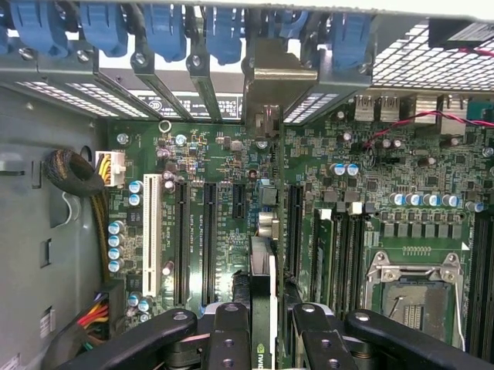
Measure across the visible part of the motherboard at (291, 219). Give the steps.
Physical span ≈ 27.5 cm
Opposite edges: (109, 209), (474, 230)
Span in pixels = sqrt((474 - 109)^2 + (230 - 209)^2) = 366 px
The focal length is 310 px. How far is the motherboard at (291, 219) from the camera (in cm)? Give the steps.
Distance from the camera = focal length * physical span / span in pixels = 310 * 27.5 / 366 = 23.3 cm
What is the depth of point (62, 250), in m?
0.18
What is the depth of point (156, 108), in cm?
17.6
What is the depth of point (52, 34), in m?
0.10
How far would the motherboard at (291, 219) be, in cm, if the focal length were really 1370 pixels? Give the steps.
Distance from the camera = focal length * physical span / span in pixels = 1370 * 27.5 / 366 = 102.9 cm
